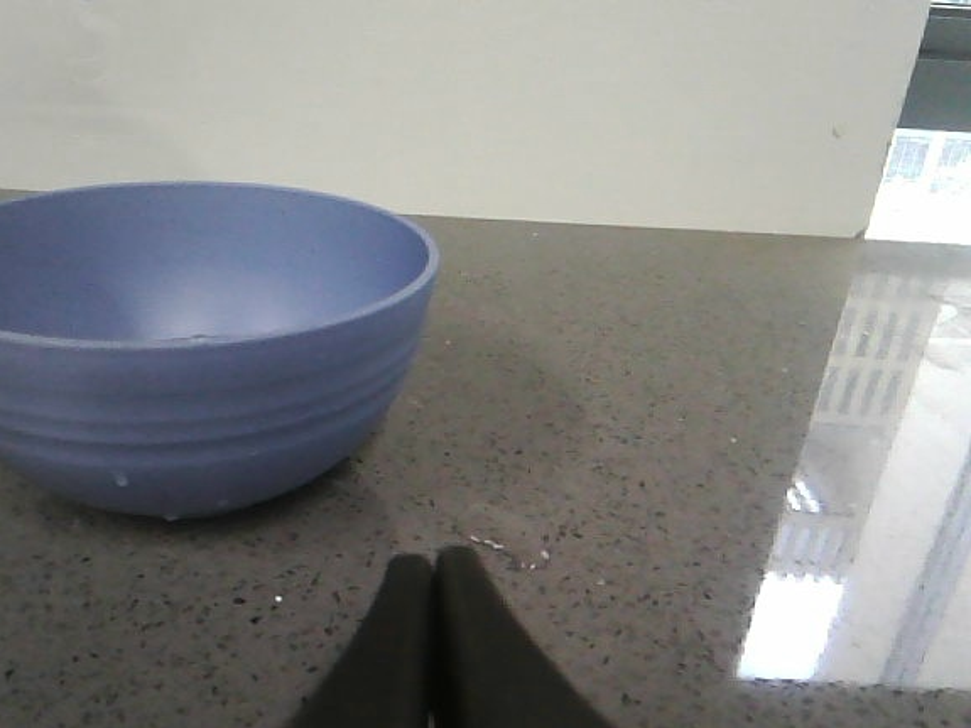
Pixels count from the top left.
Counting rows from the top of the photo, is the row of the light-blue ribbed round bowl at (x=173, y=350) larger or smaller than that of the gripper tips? smaller
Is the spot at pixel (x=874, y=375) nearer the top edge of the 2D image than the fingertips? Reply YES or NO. YES
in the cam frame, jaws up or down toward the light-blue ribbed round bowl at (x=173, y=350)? up
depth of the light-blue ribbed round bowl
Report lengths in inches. 7.0 in
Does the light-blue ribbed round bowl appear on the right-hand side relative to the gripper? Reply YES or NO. NO
